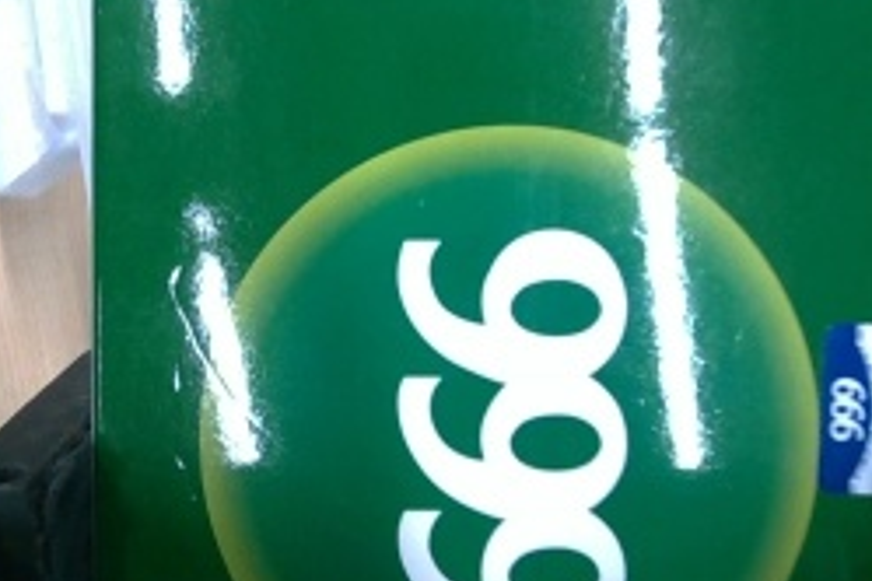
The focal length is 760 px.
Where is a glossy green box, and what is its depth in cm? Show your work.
Location: (506, 180)
Edges: (96, 345), (821, 342)
Size in the image = √((821 - 96)² + (345 - 342)²) = 725 px
Real size ≈ 6.8 cm
Depth = focal length · real size / size in the image = 760 · 6.8 / 725 = 7.1 cm
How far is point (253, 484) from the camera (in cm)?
7.1
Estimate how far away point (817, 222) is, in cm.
7.1
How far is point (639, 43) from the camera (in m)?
0.07
